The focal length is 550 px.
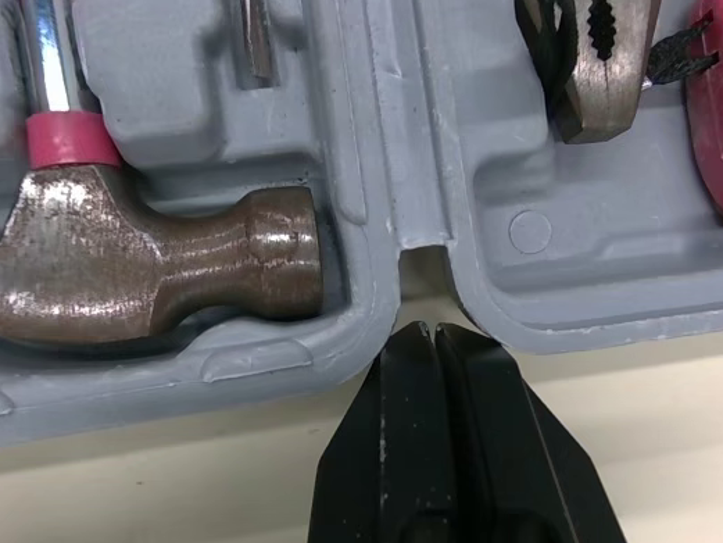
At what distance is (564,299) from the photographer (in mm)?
85

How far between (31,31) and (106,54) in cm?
1.2

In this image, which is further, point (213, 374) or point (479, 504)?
point (213, 374)

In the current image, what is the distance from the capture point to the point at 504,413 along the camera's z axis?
7.0cm

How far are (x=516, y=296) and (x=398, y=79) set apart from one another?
39mm

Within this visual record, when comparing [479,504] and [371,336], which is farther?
[371,336]

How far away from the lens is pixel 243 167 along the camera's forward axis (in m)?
0.092

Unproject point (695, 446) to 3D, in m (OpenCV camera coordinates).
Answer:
(0.066, 0.035, 0.102)

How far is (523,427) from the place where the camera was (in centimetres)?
6.7

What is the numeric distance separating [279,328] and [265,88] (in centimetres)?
3.9

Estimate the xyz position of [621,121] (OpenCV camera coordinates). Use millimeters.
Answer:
(43, -25, 89)

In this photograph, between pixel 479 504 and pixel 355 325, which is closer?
pixel 479 504

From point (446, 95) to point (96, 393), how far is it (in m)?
0.069

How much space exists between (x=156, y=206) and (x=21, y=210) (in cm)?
1.9

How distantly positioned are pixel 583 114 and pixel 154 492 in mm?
96

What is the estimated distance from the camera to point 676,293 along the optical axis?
3.46 inches

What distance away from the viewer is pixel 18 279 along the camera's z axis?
0.083 metres

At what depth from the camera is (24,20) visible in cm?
8.4

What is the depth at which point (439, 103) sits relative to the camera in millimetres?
87

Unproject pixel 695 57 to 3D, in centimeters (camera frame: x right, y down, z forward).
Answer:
(6.2, -3.9, 9.7)

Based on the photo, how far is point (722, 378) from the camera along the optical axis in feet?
0.337
